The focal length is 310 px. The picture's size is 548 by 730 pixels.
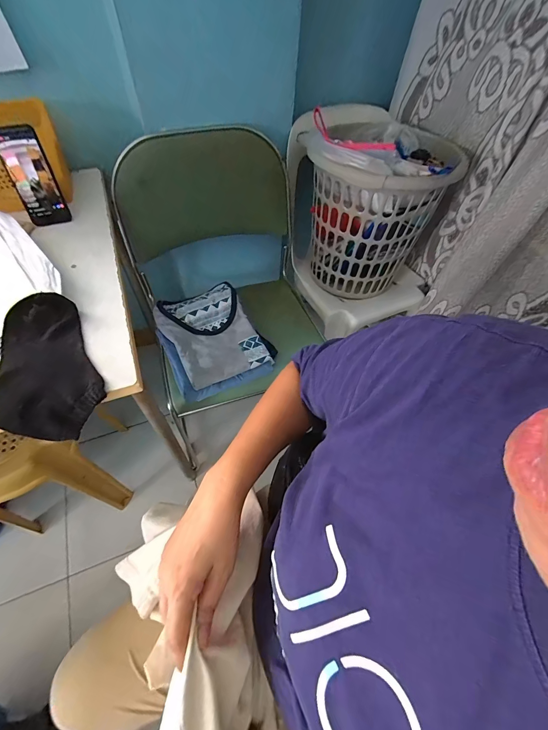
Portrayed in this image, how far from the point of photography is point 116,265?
1.856 ft

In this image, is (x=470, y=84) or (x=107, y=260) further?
(x=470, y=84)

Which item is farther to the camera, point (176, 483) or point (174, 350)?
point (176, 483)

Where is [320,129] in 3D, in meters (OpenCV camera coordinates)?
(0.102, -0.532, 0.701)

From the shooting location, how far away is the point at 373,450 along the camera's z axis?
0.23 m

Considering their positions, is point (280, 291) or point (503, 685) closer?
point (503, 685)

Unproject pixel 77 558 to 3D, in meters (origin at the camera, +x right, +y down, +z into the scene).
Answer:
(-0.587, 0.577, 0.886)

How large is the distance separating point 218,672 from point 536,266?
3.110ft

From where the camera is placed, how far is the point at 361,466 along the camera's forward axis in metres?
0.24

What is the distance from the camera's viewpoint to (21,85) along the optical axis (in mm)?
621

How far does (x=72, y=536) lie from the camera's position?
93.1 cm

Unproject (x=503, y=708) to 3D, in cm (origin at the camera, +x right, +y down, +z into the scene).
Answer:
(11.1, 16.7, 15.1)

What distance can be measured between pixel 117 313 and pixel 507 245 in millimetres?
847

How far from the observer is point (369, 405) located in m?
0.24

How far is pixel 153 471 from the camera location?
117.8 centimetres

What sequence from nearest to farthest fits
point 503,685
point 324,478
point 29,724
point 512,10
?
point 503,685 → point 324,478 → point 29,724 → point 512,10

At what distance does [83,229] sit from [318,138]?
55.1 cm

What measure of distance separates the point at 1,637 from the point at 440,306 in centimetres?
138.6

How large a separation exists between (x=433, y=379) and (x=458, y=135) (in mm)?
901

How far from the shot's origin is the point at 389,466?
0.709ft

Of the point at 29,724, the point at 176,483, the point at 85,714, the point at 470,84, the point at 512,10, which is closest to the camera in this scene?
the point at 85,714

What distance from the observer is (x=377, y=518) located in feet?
0.70

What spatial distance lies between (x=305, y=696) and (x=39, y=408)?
0.41 metres
